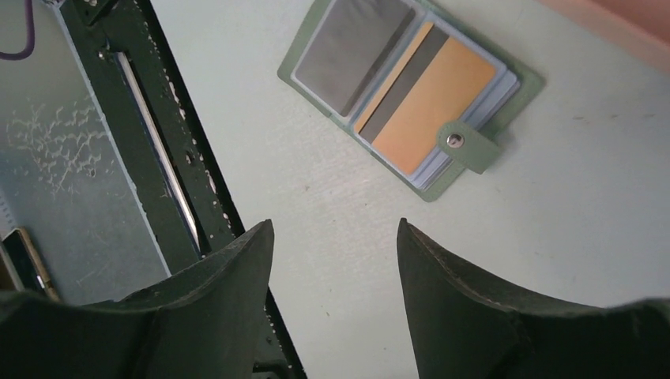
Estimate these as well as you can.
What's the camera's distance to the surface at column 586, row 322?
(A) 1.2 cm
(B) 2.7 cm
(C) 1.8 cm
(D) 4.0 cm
(D)
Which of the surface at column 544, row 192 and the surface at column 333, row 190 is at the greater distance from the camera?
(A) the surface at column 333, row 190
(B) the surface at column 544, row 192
(A)
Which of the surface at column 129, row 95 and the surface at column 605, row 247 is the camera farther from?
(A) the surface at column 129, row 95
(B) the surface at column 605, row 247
(A)
